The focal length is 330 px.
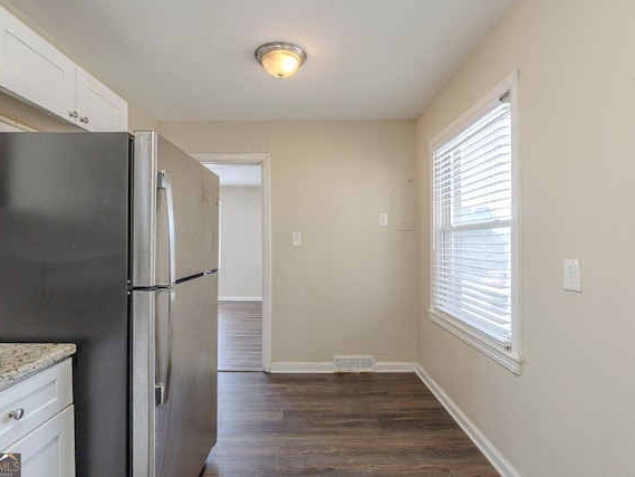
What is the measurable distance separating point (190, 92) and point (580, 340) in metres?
2.81

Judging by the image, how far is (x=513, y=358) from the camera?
5.45 ft

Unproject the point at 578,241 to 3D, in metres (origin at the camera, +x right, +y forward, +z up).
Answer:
(1.00, 1.30, -0.01)

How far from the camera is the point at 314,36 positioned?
1868mm

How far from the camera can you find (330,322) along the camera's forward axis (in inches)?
124

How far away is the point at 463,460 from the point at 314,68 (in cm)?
258

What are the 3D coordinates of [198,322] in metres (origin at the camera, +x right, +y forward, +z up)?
(-0.59, 1.59, -0.41)

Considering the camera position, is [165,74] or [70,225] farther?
[165,74]

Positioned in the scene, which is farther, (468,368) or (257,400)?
(257,400)

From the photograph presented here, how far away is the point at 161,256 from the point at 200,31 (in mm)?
1353

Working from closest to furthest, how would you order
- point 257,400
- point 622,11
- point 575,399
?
point 622,11, point 575,399, point 257,400

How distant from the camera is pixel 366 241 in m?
3.16

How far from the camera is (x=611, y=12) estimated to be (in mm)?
1155

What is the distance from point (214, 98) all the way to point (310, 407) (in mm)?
2543

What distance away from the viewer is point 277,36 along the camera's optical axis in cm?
186

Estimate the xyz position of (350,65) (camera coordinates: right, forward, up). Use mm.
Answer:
(219, 2187, 1151)

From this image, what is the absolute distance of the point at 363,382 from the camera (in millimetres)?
2921

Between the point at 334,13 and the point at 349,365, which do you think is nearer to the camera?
the point at 334,13

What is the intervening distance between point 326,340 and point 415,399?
0.92 meters

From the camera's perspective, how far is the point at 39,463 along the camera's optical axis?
1.00 meters

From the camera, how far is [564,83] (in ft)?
4.47

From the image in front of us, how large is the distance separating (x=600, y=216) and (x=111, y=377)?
185cm

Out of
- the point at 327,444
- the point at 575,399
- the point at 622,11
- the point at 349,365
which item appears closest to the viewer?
the point at 622,11
